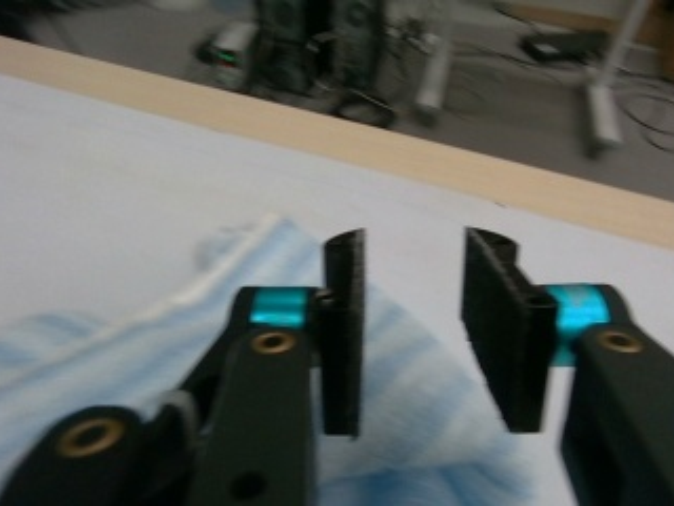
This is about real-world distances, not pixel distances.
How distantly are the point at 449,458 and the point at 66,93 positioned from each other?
0.36 meters

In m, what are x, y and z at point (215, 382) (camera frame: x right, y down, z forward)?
(-0.019, 0.021, 0.074)

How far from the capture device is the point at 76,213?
268 millimetres

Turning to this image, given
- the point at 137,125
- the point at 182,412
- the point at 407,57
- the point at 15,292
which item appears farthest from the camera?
the point at 407,57

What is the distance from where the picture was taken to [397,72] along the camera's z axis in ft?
5.50

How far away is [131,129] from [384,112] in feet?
4.12

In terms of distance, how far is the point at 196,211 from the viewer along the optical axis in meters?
0.27

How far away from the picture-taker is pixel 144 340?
213 millimetres

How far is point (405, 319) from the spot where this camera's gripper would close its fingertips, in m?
0.11

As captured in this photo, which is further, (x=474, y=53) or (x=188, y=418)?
(x=474, y=53)

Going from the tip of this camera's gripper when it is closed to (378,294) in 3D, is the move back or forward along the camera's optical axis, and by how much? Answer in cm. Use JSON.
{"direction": "forward", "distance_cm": 12.0}

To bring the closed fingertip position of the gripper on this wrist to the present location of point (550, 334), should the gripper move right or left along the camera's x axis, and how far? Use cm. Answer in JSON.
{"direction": "right", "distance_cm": 2.0}

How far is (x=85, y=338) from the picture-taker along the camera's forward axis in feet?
0.70

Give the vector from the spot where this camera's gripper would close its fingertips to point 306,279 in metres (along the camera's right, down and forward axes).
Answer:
(-0.032, 0.005, 0.126)

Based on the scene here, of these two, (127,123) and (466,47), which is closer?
(127,123)

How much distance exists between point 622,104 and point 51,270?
1851 millimetres

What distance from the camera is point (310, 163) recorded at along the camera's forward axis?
0.30 meters

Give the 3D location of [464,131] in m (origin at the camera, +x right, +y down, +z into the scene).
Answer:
(0.411, -0.390, 1.446)

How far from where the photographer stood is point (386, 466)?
6.90 inches

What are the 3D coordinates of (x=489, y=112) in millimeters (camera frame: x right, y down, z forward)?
(518, -475, 1517)

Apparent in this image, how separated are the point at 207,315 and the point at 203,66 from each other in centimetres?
162.3

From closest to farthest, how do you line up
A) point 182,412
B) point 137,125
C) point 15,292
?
point 182,412 → point 15,292 → point 137,125

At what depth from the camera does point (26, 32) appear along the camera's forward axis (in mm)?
1742

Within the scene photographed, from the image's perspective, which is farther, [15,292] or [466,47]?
[466,47]

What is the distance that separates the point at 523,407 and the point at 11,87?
0.42 meters

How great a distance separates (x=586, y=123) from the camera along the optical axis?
148.7 cm

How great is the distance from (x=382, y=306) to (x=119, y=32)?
198.0 centimetres
